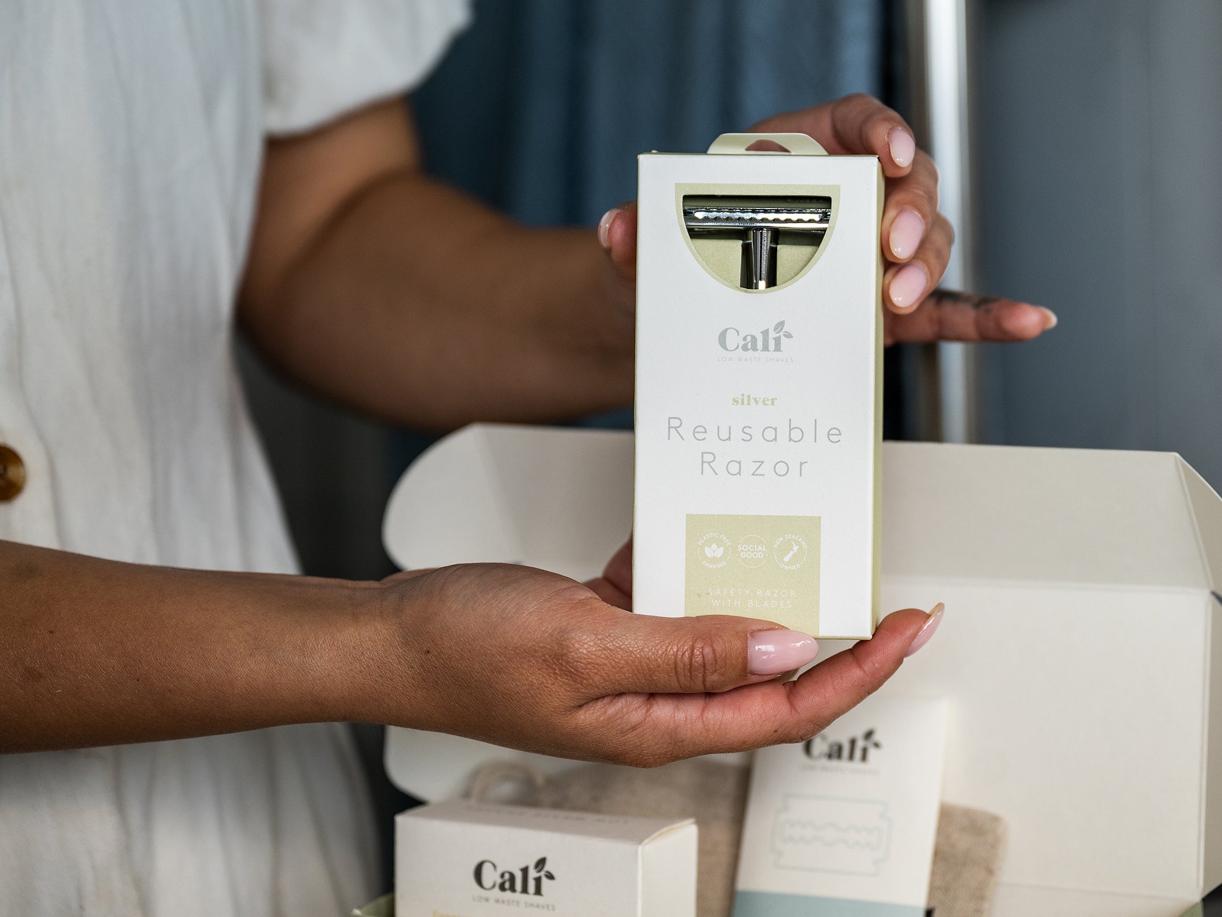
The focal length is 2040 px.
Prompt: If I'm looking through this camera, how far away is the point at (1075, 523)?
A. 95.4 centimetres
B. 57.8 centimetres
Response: B

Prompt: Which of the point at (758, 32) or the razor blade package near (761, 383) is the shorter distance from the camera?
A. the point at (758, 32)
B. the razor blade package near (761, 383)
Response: B

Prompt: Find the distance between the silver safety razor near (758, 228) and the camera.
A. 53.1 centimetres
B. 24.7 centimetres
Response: A

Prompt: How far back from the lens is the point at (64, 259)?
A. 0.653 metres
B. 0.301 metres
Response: A

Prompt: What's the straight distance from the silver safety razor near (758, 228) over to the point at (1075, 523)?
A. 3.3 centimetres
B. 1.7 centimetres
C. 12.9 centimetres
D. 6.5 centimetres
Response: C

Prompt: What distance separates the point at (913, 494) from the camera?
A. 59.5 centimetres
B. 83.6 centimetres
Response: A

